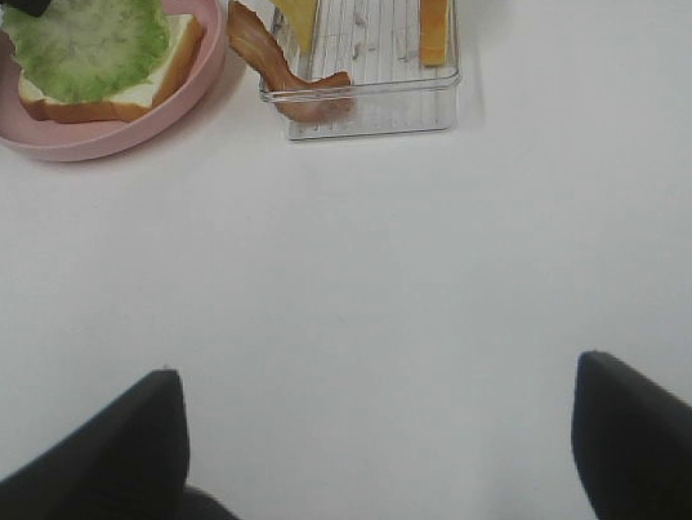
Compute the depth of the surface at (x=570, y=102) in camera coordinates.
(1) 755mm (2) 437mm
2
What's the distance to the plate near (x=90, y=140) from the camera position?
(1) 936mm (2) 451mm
2
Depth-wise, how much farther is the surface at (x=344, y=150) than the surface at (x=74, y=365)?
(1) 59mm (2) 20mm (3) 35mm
1
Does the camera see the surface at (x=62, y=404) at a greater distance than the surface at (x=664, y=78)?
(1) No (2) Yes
1
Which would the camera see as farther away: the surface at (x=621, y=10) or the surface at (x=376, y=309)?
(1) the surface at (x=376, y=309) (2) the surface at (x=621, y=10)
2
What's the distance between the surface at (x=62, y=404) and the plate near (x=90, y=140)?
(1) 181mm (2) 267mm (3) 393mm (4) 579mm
1
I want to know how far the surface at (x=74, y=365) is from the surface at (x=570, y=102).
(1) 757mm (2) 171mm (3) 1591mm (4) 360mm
4
